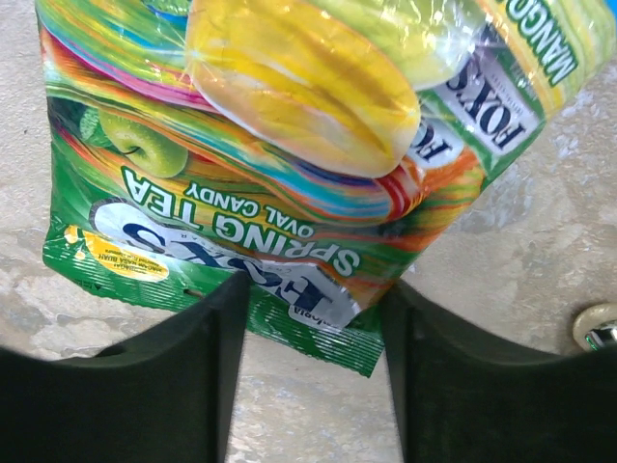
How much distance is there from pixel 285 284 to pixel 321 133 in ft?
0.180

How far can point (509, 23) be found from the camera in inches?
2.81

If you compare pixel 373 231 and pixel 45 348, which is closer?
pixel 373 231

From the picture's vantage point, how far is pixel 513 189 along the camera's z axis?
0.132 m

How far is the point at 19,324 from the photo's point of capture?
167 millimetres

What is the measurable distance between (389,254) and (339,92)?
1.94 inches

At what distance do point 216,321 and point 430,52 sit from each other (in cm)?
8.1

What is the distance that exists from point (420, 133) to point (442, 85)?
0.034 ft

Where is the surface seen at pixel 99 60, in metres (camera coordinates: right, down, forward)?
(-0.046, -0.038, 0.084)

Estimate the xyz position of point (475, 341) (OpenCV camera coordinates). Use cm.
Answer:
(3.4, 2.3, 7.6)

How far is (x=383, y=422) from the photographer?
0.202m

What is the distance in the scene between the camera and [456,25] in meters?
0.072

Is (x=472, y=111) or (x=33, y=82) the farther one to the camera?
(x=33, y=82)

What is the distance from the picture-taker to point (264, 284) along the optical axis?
0.405 ft

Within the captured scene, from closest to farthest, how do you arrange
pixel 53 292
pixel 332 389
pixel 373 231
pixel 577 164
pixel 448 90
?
pixel 448 90 < pixel 373 231 < pixel 577 164 < pixel 53 292 < pixel 332 389

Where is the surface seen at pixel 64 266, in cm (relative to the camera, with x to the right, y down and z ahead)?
(-8.6, 1.2, 13.4)

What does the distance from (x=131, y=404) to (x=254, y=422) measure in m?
0.164

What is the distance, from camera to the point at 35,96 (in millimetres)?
118

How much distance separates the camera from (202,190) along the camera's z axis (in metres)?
0.101

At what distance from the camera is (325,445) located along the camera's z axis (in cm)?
21.3

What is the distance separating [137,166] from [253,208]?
0.106ft

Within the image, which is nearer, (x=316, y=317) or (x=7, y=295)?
(x=316, y=317)

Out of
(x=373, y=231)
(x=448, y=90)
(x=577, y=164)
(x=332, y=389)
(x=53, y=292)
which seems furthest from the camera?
(x=332, y=389)
